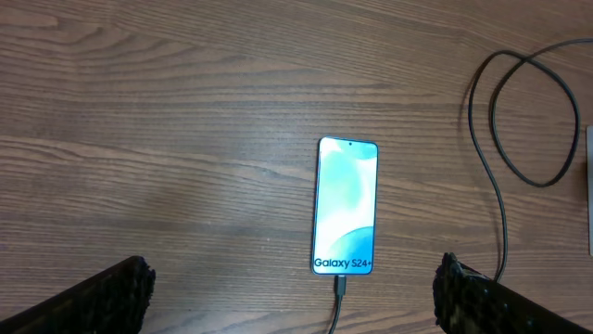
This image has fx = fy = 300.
How far forward along the tool axis does the phone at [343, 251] sit relative to the gripper's fingertips? I need it in inches. Answer: 7.8
Give me the side offset to the phone, measured from the fingertips. I need it in inches. Answer: right: 2.1
